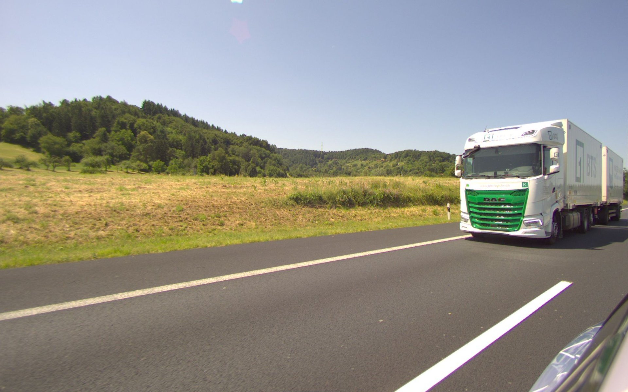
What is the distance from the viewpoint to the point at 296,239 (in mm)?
10177

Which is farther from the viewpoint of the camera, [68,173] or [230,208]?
[68,173]

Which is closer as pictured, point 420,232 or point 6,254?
point 6,254

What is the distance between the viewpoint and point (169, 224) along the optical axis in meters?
12.0

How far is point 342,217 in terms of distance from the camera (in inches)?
688

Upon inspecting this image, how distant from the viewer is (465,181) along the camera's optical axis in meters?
11.0

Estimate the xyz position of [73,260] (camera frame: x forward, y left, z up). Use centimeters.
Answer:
(715, 521, -144)

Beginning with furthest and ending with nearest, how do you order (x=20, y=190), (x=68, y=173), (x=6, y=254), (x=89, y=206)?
(x=68, y=173), (x=20, y=190), (x=89, y=206), (x=6, y=254)

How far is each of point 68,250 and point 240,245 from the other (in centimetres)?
435

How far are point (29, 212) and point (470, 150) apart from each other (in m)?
14.6

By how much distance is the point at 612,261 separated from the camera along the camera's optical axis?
726cm

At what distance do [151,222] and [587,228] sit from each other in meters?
17.1

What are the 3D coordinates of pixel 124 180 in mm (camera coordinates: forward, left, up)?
(17701, 10098, 600)

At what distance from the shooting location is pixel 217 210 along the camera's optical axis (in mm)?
14063

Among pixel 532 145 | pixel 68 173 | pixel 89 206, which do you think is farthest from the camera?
pixel 68 173

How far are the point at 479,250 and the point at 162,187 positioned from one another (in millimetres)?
14661

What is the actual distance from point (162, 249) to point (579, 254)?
35.0 feet

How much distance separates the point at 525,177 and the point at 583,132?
5.20 metres

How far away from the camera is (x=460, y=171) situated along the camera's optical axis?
1154 centimetres

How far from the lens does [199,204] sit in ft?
46.6

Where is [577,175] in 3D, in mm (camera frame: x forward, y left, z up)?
(11596, -9554, 583)

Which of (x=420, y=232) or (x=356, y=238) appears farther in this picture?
(x=420, y=232)

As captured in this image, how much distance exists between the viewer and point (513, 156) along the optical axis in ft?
39.1
